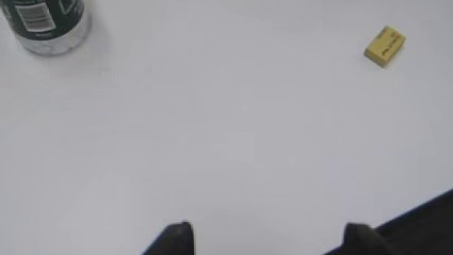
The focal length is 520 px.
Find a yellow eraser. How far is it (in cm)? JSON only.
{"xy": [388, 43], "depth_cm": 44.8}
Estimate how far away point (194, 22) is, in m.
0.461
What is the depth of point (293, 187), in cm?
39.7
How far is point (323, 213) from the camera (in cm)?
38.8
